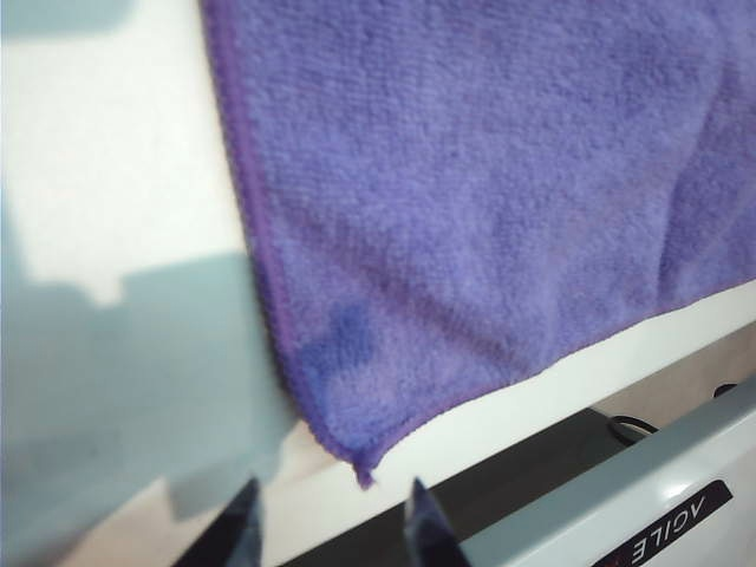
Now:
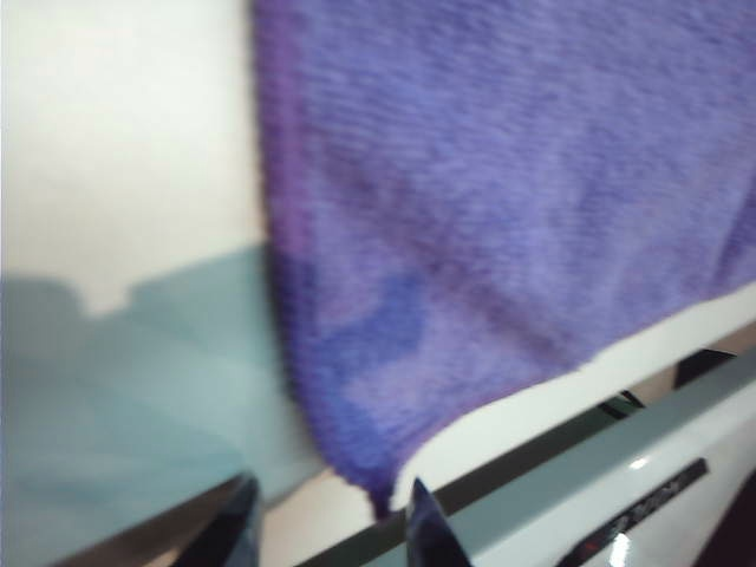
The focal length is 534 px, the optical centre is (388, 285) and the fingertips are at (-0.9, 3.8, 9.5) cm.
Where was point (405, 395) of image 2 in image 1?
[380, 393]
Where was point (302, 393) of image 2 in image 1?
[293, 385]
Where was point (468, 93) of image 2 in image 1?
[383, 158]
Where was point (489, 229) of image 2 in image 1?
[417, 252]
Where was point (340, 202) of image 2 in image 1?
[300, 238]
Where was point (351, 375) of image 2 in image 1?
[331, 373]
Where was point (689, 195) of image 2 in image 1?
[598, 220]
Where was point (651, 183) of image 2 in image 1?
[552, 212]
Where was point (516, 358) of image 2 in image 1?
[476, 363]
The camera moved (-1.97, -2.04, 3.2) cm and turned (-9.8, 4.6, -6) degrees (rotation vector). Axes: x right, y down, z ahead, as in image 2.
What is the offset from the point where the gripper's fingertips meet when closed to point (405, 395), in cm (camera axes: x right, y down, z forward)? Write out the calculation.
Match in image 1: (380, 393)
Lens distortion: small
Without the rotation = (380, 393) rotated by (9.8, -4.6, 6) degrees = (331, 297)
Shift in y = 297 - 395 = -98 px
Pixels from centre = 297 - 285 = 12 px
Depth = (focal length * move down - pixels from centre * move ahead) / shift = (534 * (-2.04) - 12 * 3.2) / (-98) = (-1089.36 - 38.4) / (-98) = -1127.76 / (-98) = 11.5 cm
Right of the camera = (x - centre x) * depth / focal length = (405 - 388) * 11.5 / 534 = 0.4 cm
Down from the camera = (y - centre y) * depth / focal length = (395 - 285) * 11.5 / 534 = 2.4 cm
Offset = (right, down, depth) - fingertips = (0.4, 2.4, 11.5) - (-0.9, 3.8, 9.5) = (1.3, -1.4, 2.0) cm
Would the fingertips close on that exact spot? no
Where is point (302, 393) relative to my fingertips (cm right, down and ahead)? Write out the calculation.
Match in image 1: (293, 385)
Lens distortion: small
Without the rotation = (293, 385) rotated by (9.8, -4.6, 6) degrees = (245, 281)
Shift in y = 281 - 393 = -112 px
Pixels from centre = 281 - 285 = -4 px
Depth = (focal length * move down - pixels from centre * move ahead) / shift = (534 * (-2.04) - (-4) * 3.2) / (-112) = (-1089.36 - (-12.8)) / (-112) = -1076.56 / (-112) = 9.6 cm
Right of the camera = (x - centre x) * depth / focal length = (302 - 388) * 9.6 / 534 = -1.5 cm
Down from the camera = (y - centre y) * depth / focal length = (393 - 285) * 9.6 / 534 = 1.9 cm
Offset = (right, down, depth) - fingertips = (-1.5, 1.9, 9.6) - (-0.9, 3.8, 9.5) = (-0.6, -1.9, 0.1) cm
Would the fingertips close on that exact spot? maybe
